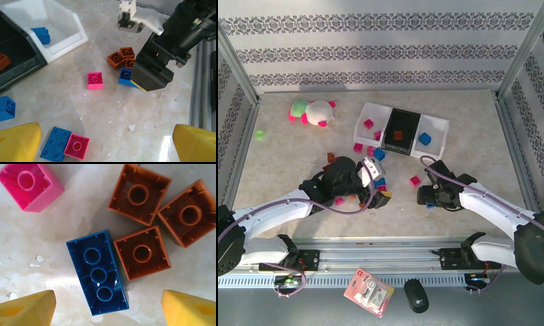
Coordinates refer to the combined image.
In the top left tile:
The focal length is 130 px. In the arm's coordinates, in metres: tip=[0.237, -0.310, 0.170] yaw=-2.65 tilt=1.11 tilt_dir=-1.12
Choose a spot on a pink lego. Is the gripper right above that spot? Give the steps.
Pink lego: at (77, 146)
Spot straight below the gripper: (98, 159)
Error right in the image ~ -0.034 m
Error up in the image ~ 0.016 m
Image right, in the arm's axes = (cos(yaw), sin(yaw)) = (cos(-2.65), sin(-2.65)) = (-0.882, -0.472)
Image up, in the arm's axes = (-sin(yaw), cos(yaw)) = (0.472, -0.882)
Move = error right * image right + error up * image up = -0.034 * (-0.882, -0.472) + 0.016 * (0.472, -0.882) = (0.038, 0.002) m
Goal = tip + move = (0.237, -0.310) + (0.038, 0.002) = (0.275, -0.308) m
Length of the move = sqrt(0.038**2 + 0.002**2) = 0.038 m
Lined up (within 0.02 m)? 0.038 >= 0.02, so no
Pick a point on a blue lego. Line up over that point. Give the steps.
Blue lego: at (55, 143)
Spot straight below the gripper: (98, 159)
Error right in the image ~ -0.068 m
Error up in the image ~ 0.018 m
Image right, in the arm's axes = (cos(yaw), sin(yaw)) = (cos(-2.65), sin(-2.65)) = (-0.882, -0.472)
Image up, in the arm's axes = (-sin(yaw), cos(yaw)) = (0.472, -0.882)
Move = error right * image right + error up * image up = -0.068 * (-0.882, -0.472) + 0.018 * (0.472, -0.882) = (0.068, 0.016) m
Goal = tip + move = (0.237, -0.310) + (0.068, 0.016) = (0.305, -0.294) m
Length of the move = sqrt(0.068**2 + 0.016**2) = 0.070 m
Lined up already (within 0.02 m)? 0.070 >= 0.02, so no
